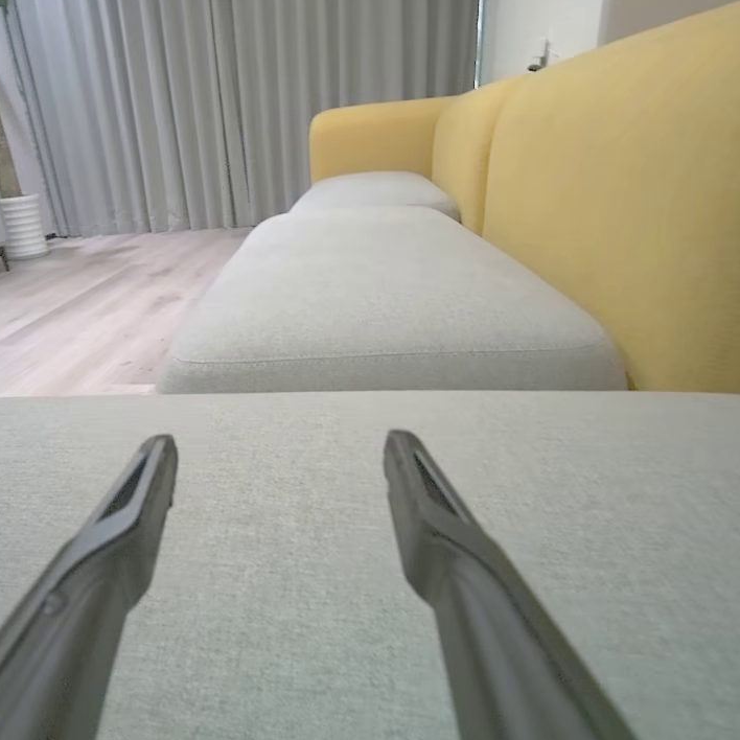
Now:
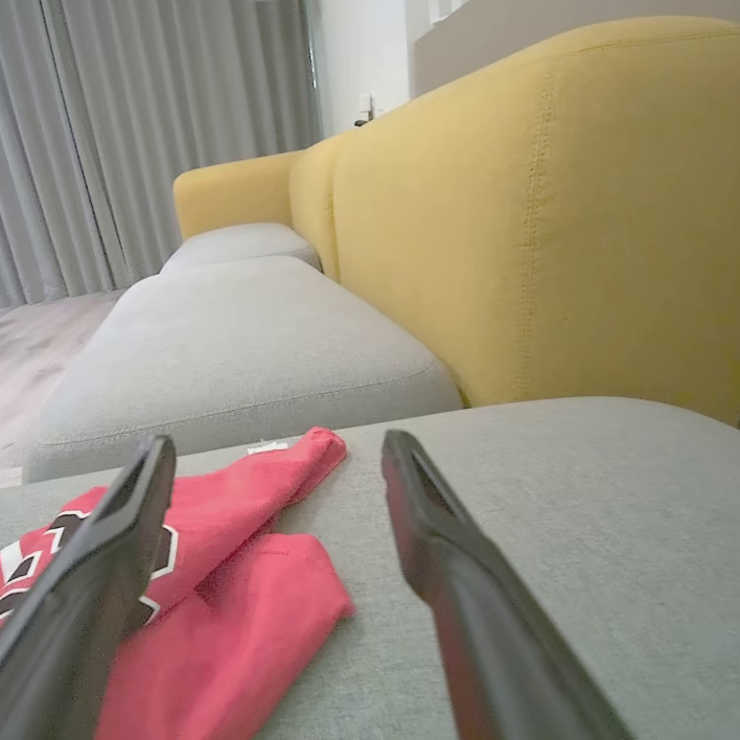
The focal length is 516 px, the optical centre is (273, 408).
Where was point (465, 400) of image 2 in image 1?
[631, 382]
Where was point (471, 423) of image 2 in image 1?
[669, 406]
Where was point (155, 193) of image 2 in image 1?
[289, 132]
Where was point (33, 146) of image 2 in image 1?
[177, 73]
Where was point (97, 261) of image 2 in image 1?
[222, 197]
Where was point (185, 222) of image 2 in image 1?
[317, 163]
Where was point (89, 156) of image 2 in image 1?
[229, 87]
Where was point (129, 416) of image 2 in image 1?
[267, 346]
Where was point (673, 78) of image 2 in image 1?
out of view
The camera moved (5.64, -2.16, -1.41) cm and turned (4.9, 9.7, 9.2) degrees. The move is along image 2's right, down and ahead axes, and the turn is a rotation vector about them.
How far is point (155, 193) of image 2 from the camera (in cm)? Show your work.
Match in image 1: (289, 132)
Lens distortion: small
With the camera's turn undone = (289, 132) rotated by (-4.9, -9.7, -9.2) degrees = (163, 190)
Shift in x = 163 - 155 = 8 px, too small to triangulate
Depth: about 337.7 cm
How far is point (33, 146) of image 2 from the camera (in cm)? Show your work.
Match in image 1: (177, 73)
Lens distortion: small
With the camera's turn undone = (177, 73) rotated by (-4.9, -9.7, -9.2) degrees = (40, 143)
Shift in x = 40 - 33 = 7 px, too small to triangulate
Depth: about 321.9 cm
